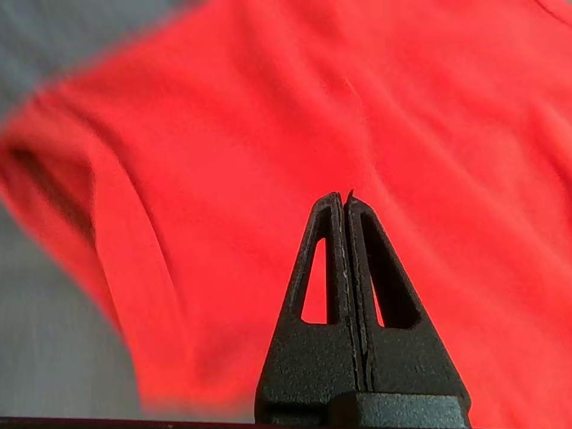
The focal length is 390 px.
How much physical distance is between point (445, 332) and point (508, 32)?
0.599ft

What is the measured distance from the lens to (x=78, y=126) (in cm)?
17.2

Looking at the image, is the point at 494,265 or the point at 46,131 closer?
the point at 46,131

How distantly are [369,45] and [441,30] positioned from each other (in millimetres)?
47

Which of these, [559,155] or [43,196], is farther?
[559,155]

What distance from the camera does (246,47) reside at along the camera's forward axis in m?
0.183

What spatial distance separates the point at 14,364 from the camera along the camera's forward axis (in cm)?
16.3

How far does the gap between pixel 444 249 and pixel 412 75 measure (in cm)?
9.9

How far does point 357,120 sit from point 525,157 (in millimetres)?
118

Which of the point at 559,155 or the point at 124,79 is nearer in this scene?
the point at 124,79

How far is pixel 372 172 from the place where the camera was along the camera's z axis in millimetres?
202

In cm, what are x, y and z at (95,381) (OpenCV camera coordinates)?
(-8.1, 7.1, 16.9)

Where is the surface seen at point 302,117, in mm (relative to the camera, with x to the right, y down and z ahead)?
(8, -47, 190)

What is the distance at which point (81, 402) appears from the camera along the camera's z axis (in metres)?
0.168

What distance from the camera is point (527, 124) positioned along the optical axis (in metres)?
0.231

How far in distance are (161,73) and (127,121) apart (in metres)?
0.026

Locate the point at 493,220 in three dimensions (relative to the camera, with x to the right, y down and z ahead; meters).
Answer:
(0.121, 0.004, 0.220)

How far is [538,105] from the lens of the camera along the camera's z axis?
230mm

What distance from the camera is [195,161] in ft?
0.616

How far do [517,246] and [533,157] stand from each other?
58mm

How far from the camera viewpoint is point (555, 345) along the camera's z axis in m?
0.232
